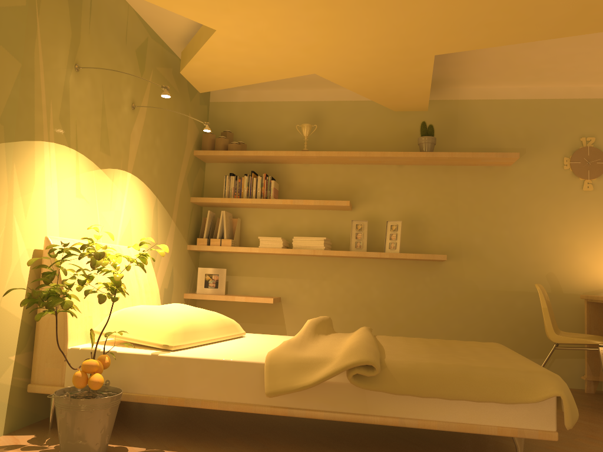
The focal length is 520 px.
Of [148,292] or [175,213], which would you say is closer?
[148,292]

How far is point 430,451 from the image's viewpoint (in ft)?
7.73

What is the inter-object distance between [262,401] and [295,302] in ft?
7.30

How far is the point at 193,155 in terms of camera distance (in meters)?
4.40

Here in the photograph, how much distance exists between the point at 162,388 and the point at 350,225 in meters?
2.47

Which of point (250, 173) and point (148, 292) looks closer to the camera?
point (148, 292)

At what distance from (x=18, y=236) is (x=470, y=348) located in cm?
228

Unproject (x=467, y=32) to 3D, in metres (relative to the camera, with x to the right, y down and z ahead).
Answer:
(0.92, -1.08, 2.90)

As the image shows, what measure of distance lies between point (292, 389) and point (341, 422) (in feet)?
2.67

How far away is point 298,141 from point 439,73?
129 centimetres

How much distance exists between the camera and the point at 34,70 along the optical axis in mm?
2420

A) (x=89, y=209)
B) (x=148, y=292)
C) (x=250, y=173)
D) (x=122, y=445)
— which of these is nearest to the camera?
(x=122, y=445)

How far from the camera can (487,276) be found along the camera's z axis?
13.8ft

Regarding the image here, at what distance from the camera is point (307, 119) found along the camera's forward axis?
180 inches

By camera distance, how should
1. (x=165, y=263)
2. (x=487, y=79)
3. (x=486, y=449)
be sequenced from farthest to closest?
(x=487, y=79), (x=165, y=263), (x=486, y=449)

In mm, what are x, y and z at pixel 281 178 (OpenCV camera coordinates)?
(-173, -420, 4568)

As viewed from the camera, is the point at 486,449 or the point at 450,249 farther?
the point at 450,249

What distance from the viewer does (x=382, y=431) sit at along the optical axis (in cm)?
264

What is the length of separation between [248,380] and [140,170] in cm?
182

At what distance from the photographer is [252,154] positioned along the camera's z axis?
432 cm

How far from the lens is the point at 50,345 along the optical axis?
240 centimetres

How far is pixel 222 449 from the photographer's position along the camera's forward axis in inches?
88.6

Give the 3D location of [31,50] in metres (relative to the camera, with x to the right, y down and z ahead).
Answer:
(-1.24, -0.80, 2.40)
